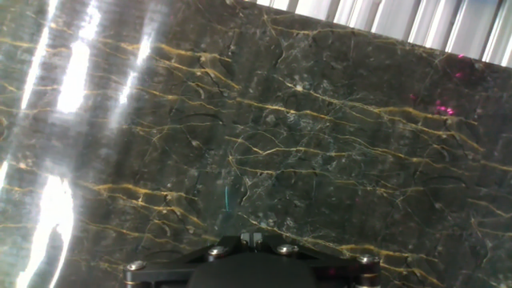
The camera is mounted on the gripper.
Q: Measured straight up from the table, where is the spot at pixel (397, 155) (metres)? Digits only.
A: 0.000
